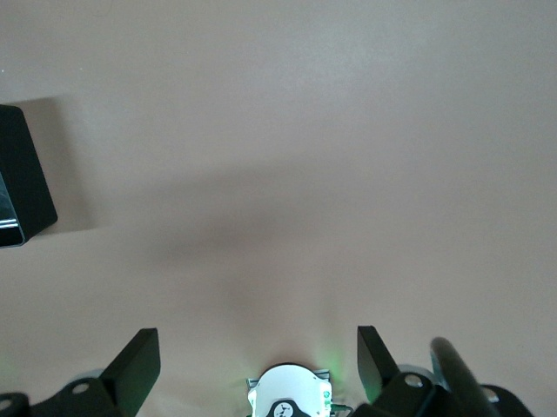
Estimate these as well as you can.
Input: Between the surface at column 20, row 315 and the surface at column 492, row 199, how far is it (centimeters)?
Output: 99.6 cm
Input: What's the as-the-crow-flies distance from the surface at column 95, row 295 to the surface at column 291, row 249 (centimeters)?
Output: That's roughly 42.7 cm.
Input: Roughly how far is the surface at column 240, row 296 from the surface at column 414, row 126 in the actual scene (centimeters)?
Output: 46.6 cm
